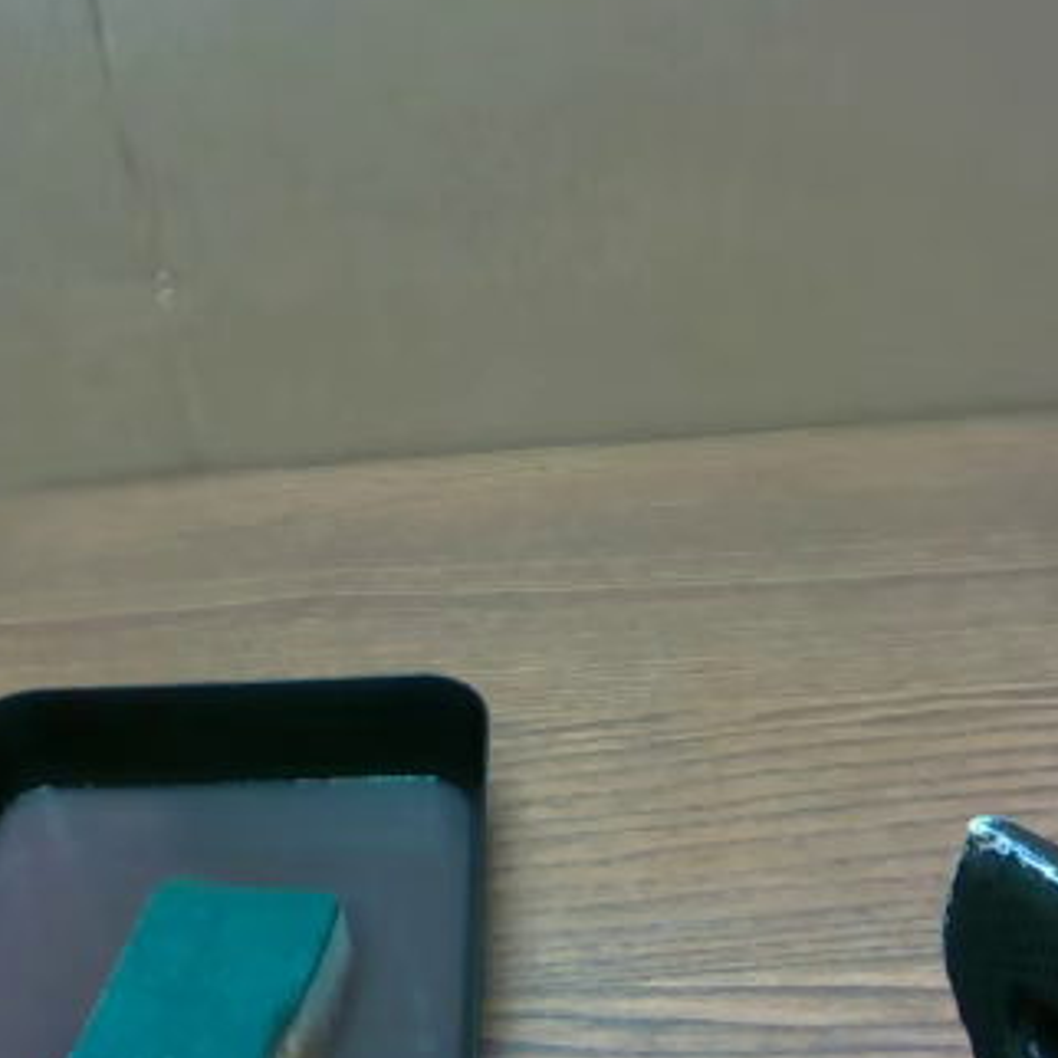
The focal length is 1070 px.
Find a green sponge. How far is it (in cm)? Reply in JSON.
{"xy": [218, 1000], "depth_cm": 26.7}
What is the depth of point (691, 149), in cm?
55.7
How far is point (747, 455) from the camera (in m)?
0.591
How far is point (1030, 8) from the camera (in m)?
0.521
